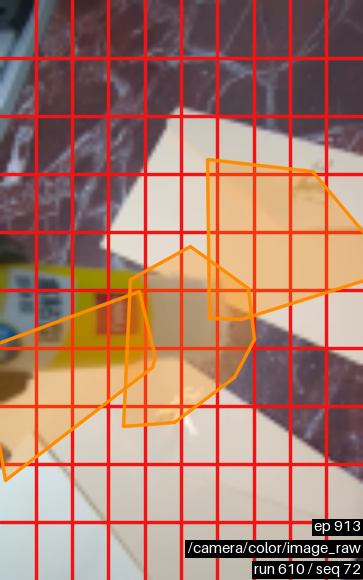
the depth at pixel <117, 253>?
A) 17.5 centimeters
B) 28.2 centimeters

B) 28.2 centimeters

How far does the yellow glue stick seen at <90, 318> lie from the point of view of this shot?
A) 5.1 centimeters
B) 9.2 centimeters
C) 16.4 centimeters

B) 9.2 centimeters

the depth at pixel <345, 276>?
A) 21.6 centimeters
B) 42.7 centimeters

A) 21.6 centimeters

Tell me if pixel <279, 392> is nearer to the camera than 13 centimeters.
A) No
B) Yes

A) No

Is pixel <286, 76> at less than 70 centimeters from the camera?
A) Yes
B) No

A) Yes

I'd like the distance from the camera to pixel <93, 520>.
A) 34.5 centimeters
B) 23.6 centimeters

B) 23.6 centimeters

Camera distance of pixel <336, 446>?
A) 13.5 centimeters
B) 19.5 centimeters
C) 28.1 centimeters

B) 19.5 centimeters

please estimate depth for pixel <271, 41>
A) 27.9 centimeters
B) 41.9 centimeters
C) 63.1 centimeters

A) 27.9 centimeters

